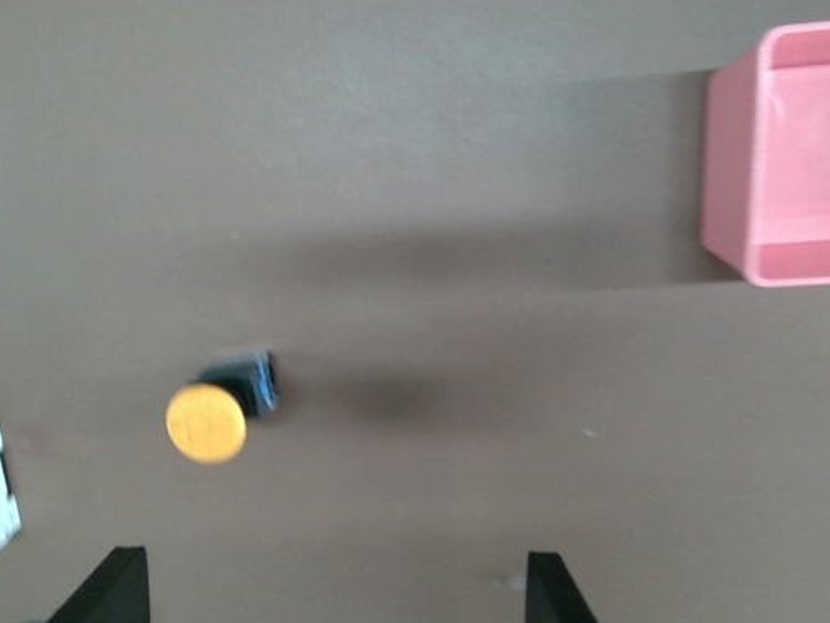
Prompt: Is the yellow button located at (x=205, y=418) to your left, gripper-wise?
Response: Yep.

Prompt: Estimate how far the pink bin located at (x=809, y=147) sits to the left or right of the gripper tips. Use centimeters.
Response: 23.5 centimeters right.

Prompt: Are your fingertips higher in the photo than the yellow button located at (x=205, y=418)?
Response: Nope.

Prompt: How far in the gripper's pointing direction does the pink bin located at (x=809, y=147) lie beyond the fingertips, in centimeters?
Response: Around 18.7 centimeters.

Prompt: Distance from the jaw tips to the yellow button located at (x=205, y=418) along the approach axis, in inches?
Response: Around 5.9 inches.

